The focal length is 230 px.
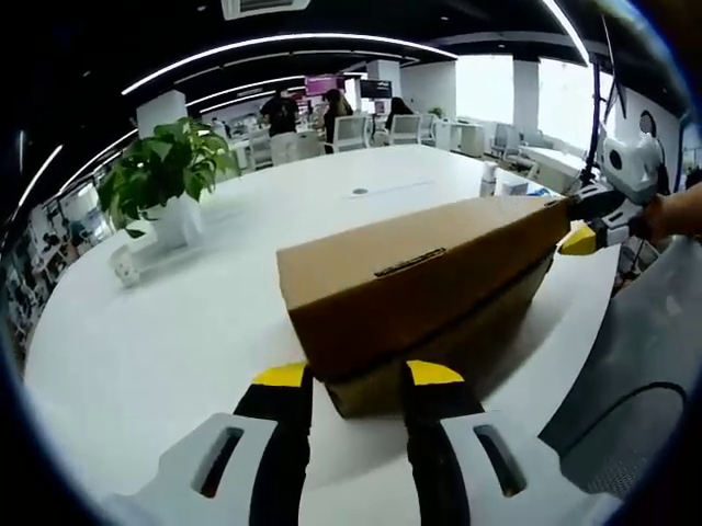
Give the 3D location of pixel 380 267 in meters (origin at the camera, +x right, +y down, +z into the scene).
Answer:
(0.010, 0.003, 0.106)

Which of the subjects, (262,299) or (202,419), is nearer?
(202,419)

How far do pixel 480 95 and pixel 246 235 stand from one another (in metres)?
5.89

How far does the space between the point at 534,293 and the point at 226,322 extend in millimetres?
418

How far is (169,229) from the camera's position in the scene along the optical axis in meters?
0.40

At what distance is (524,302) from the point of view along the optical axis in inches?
9.65

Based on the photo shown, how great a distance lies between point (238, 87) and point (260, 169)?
3982 millimetres

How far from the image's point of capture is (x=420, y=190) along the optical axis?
1.930ft

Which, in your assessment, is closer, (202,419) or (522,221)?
(522,221)

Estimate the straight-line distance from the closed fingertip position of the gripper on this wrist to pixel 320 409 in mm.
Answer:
110

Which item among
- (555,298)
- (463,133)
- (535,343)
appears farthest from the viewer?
(463,133)

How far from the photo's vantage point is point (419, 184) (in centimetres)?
62.2

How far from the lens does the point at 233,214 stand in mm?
561

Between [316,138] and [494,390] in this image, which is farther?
[316,138]

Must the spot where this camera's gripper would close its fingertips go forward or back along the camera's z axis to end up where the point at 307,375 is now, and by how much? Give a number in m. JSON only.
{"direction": "back", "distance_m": 0.032}

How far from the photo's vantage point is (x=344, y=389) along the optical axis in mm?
121

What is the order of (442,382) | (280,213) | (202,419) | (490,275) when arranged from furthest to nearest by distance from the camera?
1. (280,213)
2. (202,419)
3. (490,275)
4. (442,382)

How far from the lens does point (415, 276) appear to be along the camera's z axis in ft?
0.34

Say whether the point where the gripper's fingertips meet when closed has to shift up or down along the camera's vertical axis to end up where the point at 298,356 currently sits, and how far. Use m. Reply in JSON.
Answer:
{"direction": "down", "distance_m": 0.052}

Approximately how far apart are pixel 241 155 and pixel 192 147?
2883mm

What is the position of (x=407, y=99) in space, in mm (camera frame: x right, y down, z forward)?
(1441, -4833, 5583)

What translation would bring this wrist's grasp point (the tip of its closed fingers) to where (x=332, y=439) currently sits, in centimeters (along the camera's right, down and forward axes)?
(-2.0, 10.6, 3.4)

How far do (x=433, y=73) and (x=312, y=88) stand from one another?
4147 millimetres

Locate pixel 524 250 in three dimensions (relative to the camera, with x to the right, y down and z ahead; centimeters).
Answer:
(13.0, -0.9, 14.8)

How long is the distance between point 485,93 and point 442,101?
1.28 meters

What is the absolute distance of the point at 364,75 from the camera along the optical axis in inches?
214.48

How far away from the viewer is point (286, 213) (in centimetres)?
52.3
